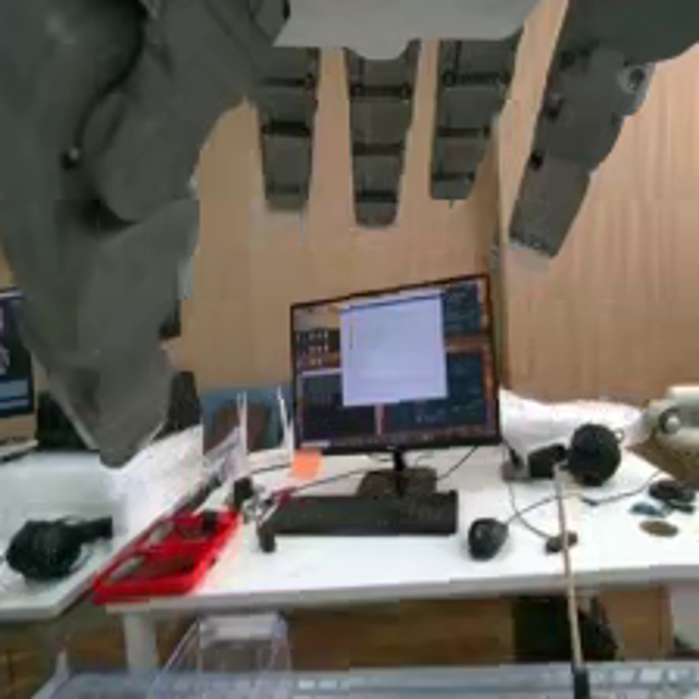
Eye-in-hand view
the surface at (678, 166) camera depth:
233.6 cm
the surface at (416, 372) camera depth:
108.1 cm
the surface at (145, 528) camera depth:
104.8 cm
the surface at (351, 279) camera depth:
269.1 cm
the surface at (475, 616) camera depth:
183.3 cm
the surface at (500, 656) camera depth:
162.4 cm
